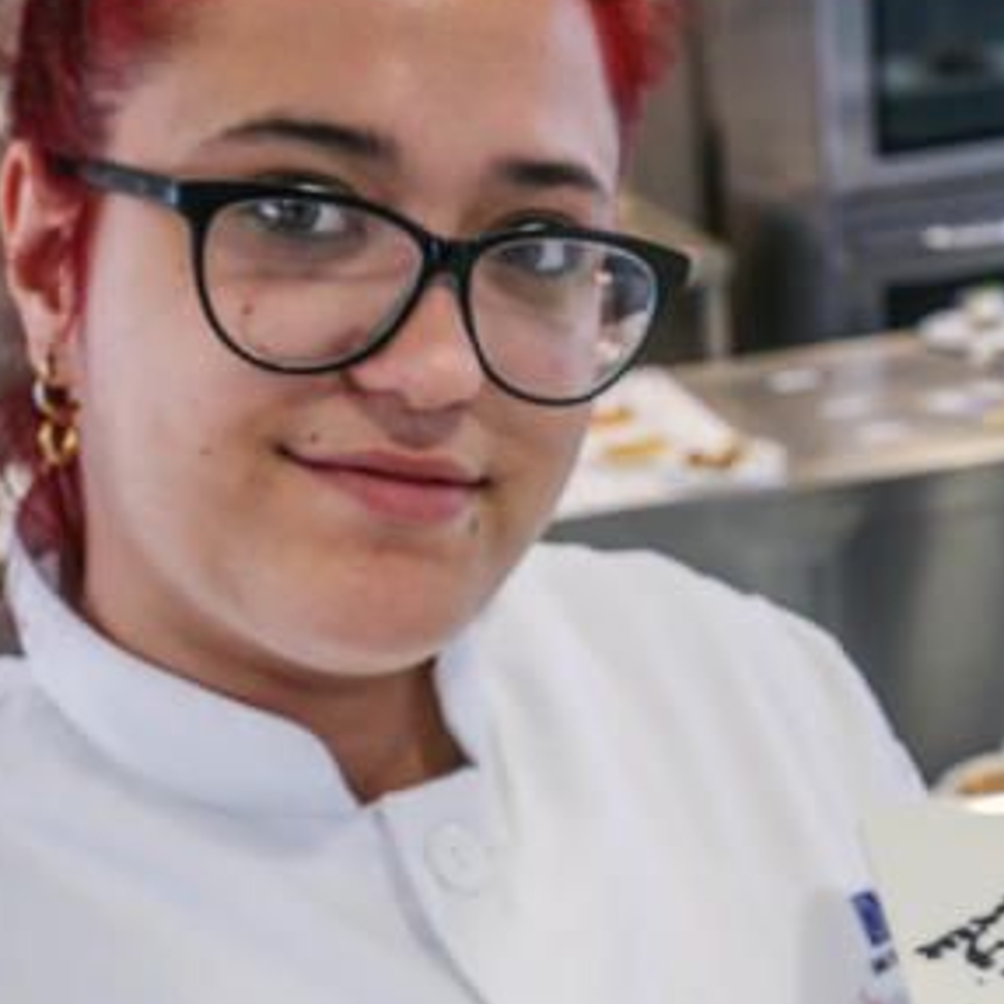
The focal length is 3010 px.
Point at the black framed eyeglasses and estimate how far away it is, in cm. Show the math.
Pixel: (386, 264)
Endpoints: (57, 159), (652, 320)
Span in the image = √((652 - 57)² + (320 - 159)²) = 616 px
True span ≈ 14.2 cm
Depth = focal length · true span / span in the image = 3010 · 14.2 / 616 = 69.4 cm
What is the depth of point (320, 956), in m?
0.746
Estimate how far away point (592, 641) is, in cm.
83.5
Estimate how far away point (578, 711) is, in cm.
81.0
